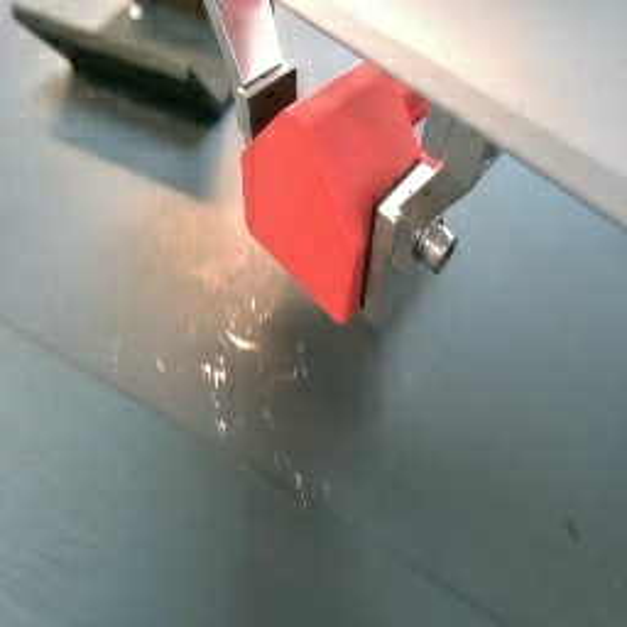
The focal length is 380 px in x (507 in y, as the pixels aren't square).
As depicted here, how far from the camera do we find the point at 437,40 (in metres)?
0.07

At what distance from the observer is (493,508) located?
5.40 inches

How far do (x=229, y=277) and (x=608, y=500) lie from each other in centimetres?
16.7

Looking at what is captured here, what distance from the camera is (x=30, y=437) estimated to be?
0.363 ft

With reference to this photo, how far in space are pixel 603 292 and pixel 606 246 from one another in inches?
1.06

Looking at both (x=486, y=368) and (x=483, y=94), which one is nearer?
(x=483, y=94)

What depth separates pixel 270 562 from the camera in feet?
0.34

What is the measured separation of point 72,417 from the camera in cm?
12.3

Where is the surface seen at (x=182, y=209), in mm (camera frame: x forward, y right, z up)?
(202, -66, 42)

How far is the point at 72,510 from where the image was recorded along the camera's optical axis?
0.10m

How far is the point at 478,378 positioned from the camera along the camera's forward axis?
0.16 meters

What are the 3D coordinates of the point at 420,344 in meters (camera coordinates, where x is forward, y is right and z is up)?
(0.168, 0.050, -0.010)

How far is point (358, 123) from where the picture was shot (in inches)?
4.74

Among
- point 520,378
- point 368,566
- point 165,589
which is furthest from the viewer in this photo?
point 520,378

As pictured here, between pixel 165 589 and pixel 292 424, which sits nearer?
pixel 165 589

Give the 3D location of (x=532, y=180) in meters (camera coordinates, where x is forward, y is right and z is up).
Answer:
(0.221, 0.132, 0.059)

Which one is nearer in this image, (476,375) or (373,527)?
(373,527)

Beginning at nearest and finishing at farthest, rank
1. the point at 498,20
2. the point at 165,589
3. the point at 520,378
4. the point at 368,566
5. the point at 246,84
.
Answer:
the point at 498,20 < the point at 165,589 < the point at 368,566 < the point at 246,84 < the point at 520,378

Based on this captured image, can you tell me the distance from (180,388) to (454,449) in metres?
0.11

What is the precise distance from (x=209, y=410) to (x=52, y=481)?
58 millimetres

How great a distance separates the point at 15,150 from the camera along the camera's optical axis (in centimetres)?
22.1

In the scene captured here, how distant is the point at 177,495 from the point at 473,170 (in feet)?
0.34
